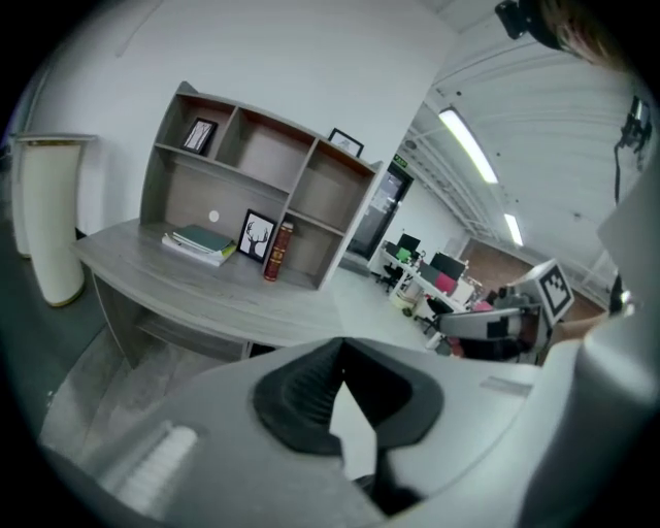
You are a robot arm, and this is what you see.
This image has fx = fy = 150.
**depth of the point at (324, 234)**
750 millimeters

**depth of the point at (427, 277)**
2405 millimeters

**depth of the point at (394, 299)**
3010 millimeters

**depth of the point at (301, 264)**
787 millimeters

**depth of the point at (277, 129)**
484 millimeters

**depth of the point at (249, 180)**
557 millimeters

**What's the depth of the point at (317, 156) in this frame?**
588 millimeters

